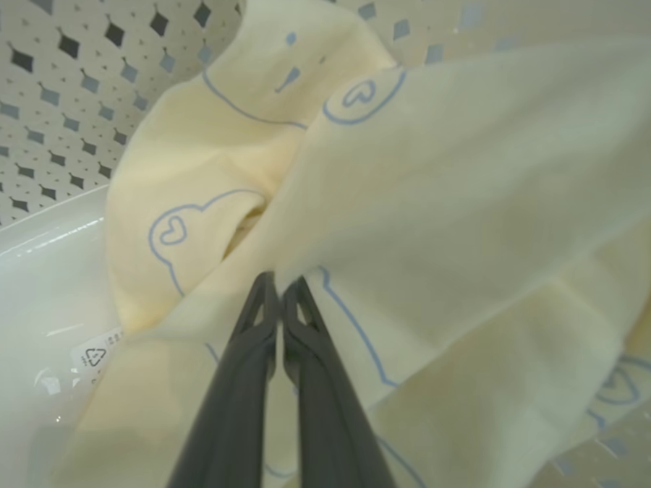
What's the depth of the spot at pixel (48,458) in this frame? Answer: ~13 centimetres
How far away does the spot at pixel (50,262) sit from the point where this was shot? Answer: ~13 centimetres
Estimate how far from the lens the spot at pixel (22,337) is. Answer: ~13 centimetres
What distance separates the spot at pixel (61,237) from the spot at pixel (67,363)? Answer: ~5 centimetres
